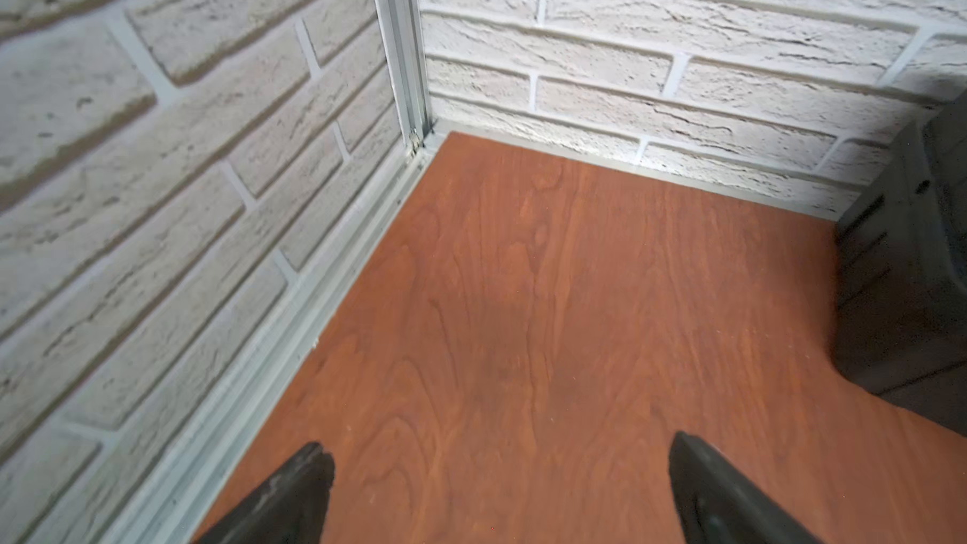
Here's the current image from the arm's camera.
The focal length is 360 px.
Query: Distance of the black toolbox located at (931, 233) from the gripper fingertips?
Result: 32.7 cm
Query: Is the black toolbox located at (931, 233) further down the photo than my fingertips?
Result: no
